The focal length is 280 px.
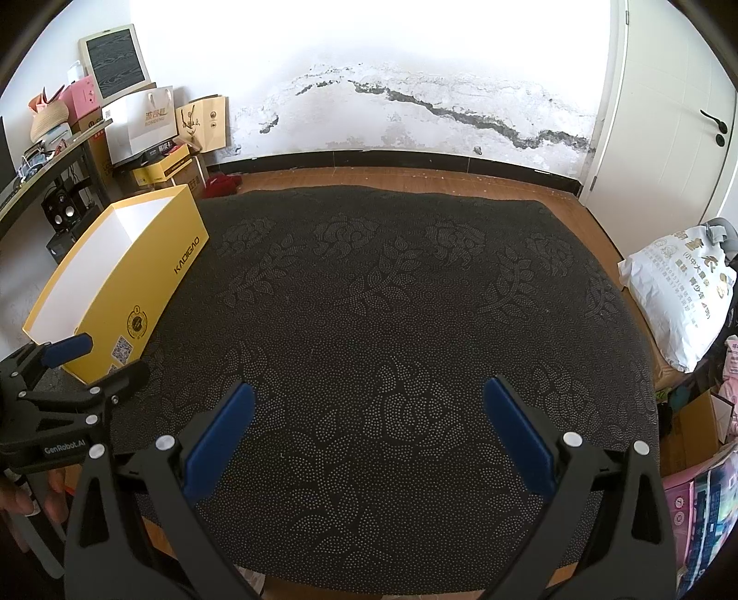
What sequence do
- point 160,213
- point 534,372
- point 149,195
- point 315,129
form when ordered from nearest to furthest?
point 534,372, point 160,213, point 149,195, point 315,129

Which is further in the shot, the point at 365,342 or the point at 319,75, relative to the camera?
the point at 319,75

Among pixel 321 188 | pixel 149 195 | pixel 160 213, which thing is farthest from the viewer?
pixel 321 188

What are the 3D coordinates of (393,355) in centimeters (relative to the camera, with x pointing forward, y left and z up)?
(27.6, -2.3, -5.2)

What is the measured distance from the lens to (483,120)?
123.1cm

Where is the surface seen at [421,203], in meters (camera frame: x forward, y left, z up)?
(0.451, -0.086, 0.166)

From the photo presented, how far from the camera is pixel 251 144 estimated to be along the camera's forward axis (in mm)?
1430

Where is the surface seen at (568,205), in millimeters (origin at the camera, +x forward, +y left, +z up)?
(1336, -1205, 593)

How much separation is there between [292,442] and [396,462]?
0.301 ft

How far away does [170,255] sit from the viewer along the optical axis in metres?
0.316

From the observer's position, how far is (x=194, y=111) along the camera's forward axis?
3.572 feet

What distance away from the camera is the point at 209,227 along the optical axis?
0.434 meters

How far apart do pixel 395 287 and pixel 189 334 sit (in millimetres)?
259

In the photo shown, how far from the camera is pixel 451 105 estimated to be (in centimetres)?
119.8

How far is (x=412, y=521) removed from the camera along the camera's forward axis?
0.572 feet

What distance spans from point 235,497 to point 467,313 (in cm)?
30.4

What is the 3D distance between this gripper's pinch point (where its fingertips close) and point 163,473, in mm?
98

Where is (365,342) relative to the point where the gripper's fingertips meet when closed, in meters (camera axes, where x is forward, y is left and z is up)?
(0.157, 0.007, -0.004)

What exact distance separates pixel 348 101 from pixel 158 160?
103.5 centimetres

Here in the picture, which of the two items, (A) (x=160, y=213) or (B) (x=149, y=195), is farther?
(B) (x=149, y=195)

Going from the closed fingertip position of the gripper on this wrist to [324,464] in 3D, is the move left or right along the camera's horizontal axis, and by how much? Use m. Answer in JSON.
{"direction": "left", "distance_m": 0.040}

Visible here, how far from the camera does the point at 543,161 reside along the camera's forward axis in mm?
1328

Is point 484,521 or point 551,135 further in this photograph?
point 551,135

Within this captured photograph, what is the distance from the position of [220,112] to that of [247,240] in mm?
1424

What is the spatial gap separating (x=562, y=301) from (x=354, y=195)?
376 millimetres

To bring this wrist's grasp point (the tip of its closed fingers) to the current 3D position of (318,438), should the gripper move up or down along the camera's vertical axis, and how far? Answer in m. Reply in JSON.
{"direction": "down", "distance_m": 0.081}

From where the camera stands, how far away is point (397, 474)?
0.202m
